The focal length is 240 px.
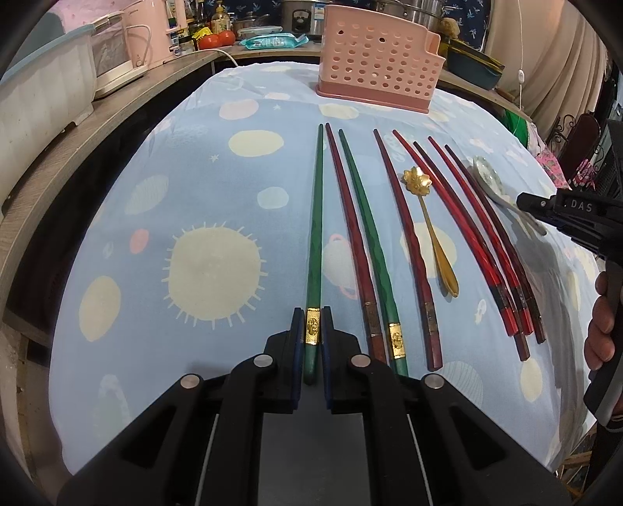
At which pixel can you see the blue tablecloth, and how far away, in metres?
(155, 233), 0.148 metres

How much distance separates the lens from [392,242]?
0.157 meters

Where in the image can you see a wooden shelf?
(78, 129)

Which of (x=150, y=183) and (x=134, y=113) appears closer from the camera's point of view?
(x=150, y=183)

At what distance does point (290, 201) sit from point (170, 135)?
18.8cm

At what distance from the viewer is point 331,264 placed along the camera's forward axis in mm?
145

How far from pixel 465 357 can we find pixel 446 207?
12.6 centimetres

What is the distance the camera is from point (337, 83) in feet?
0.921

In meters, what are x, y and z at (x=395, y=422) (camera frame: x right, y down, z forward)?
(0.021, 0.043, 0.047)

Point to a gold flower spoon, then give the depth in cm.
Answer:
(428,225), 16.9 cm

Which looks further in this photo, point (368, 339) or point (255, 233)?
point (255, 233)

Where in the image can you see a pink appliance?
(143, 35)

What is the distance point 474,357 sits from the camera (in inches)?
4.48

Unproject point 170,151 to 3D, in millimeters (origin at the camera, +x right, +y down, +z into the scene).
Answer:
(-148, -105, 203)

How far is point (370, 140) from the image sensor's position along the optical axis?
0.226 metres

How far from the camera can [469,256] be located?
6.14 inches

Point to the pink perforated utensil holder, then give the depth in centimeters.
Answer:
[377,65], 25.3 centimeters

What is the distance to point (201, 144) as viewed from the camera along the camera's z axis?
0.209m

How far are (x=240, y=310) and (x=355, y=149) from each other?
0.587 ft

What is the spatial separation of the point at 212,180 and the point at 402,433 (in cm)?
20.1

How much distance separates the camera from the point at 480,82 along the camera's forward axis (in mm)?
537

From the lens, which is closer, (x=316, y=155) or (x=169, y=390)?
(x=169, y=390)
